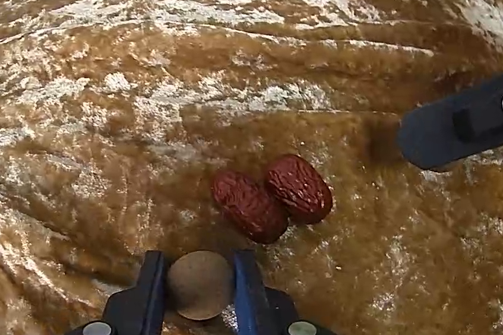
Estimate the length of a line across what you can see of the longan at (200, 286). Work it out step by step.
Real span ≈ 2.2 cm
Edge pixels: (200, 250), (200, 321)
Span in the image = 321 - 250 = 71 px
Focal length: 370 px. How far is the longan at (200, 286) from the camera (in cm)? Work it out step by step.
Distance from the camera = focal length · real span / span in the image = 370 · 2.2 / 71 = 11.5 cm
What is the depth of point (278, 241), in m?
0.13
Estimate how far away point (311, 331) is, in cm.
7.6
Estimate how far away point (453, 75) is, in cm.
14.5
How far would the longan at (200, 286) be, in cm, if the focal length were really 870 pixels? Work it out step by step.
Distance from the camera = focal length · real span / span in the image = 870 · 2.2 / 71 = 27.0 cm
